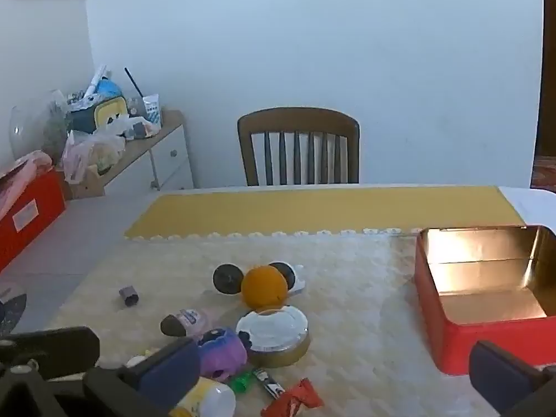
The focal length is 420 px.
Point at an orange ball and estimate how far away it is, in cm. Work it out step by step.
Pixel: (263, 289)
Opposite edges: (241, 290), (286, 284)
Size in the image = √((286 - 241)² + (290 - 284)²) = 45 px
True size ≈ 5.2 cm
Depth = focal length · true size / size in the image = 420 · 5.2 / 45 = 48.5 cm
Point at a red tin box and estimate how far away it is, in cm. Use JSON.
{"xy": [507, 287], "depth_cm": 50.1}
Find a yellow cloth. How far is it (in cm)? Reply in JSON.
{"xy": [328, 209], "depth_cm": 69.6}
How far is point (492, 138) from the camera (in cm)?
138.4
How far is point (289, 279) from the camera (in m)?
0.495
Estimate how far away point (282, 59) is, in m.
1.262
